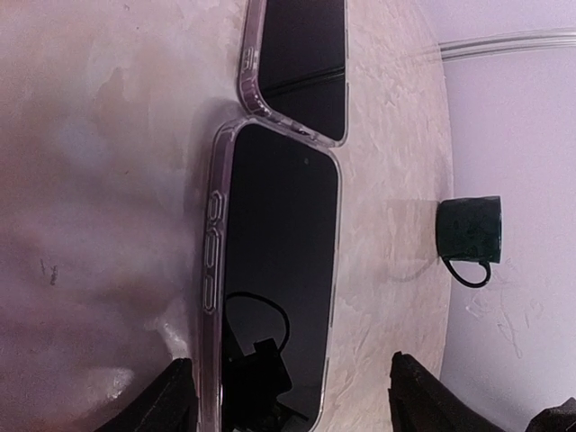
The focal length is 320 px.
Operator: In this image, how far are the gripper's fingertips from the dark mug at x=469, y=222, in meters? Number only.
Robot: 0.343
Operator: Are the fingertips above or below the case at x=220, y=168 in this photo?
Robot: below
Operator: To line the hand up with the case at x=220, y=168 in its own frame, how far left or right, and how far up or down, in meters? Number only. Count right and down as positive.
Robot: [-0.024, -0.055]
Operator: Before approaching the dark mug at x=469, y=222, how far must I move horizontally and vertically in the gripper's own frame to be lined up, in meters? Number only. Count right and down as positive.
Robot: [0.224, 0.074]
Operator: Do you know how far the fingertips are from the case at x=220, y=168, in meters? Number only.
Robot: 0.073
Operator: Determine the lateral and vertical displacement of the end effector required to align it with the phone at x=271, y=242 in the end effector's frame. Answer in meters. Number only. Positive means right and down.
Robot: [-0.008, -0.024]
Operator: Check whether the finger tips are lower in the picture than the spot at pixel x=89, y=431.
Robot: no
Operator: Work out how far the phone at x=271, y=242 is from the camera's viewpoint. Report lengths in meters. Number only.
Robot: 0.123
